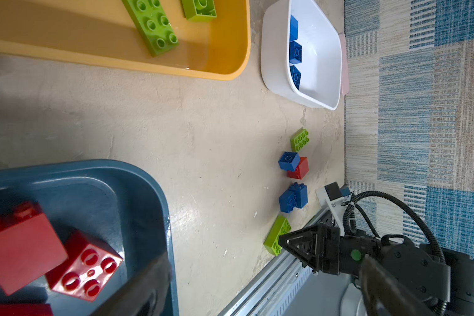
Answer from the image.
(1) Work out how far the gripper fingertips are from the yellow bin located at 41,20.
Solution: 0.227 m
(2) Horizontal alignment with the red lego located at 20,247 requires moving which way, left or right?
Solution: Left
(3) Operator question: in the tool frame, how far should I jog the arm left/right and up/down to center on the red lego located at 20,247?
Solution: 0.157 m to the left and 0.023 m down
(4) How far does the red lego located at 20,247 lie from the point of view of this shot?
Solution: 0.132 m
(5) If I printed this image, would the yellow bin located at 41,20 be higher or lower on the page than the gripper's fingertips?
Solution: Higher
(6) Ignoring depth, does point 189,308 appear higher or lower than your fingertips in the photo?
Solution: Lower
